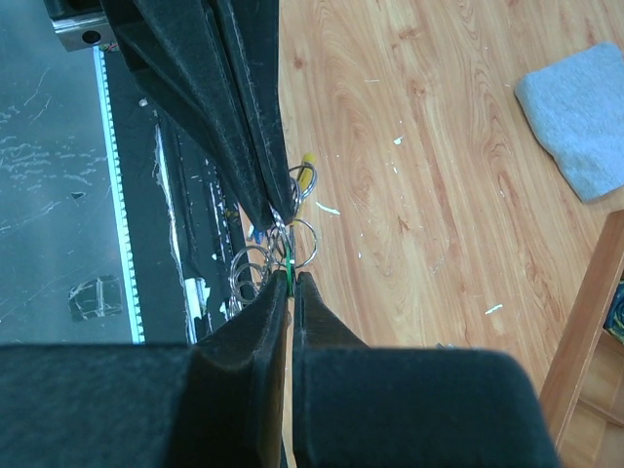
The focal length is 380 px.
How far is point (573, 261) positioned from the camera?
50.7 centimetres

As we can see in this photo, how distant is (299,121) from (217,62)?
419 millimetres

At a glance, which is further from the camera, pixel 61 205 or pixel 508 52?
pixel 508 52

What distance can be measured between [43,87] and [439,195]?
20.95 inches

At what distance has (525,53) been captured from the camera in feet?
1.832

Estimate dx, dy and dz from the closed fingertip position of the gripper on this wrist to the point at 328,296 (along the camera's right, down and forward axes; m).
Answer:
(0.030, 0.061, 0.319)

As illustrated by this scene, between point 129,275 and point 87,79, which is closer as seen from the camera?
point 129,275

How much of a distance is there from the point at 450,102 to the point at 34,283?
58.1 centimetres

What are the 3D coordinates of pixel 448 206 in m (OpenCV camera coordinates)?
(0.186, -0.034, 0.504)

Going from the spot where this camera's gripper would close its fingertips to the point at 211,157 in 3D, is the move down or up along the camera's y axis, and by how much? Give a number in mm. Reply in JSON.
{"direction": "up", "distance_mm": 47}

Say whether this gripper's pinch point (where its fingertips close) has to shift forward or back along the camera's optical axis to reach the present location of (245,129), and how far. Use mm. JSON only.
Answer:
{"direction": "back", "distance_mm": 38}

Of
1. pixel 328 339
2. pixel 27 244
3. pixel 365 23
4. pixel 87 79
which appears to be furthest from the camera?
pixel 365 23

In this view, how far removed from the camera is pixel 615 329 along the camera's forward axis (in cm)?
44.1

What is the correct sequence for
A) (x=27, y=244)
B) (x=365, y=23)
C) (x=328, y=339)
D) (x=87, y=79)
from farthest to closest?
1. (x=365, y=23)
2. (x=87, y=79)
3. (x=27, y=244)
4. (x=328, y=339)

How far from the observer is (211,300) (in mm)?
455

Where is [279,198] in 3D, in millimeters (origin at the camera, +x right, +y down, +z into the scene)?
(-9, -11, 121)

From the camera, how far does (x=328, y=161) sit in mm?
499

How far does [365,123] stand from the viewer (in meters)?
0.514

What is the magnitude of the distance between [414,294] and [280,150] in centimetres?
40.4

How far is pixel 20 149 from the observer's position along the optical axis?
0.463 metres

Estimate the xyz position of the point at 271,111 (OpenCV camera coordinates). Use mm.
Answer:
(-11, -34, 109)

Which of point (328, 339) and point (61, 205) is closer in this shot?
point (328, 339)

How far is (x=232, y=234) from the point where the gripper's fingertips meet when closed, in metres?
0.335

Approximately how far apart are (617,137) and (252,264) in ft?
1.742

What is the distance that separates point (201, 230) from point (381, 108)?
0.957ft

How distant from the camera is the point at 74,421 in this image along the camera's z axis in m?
0.029

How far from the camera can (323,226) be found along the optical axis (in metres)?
0.483
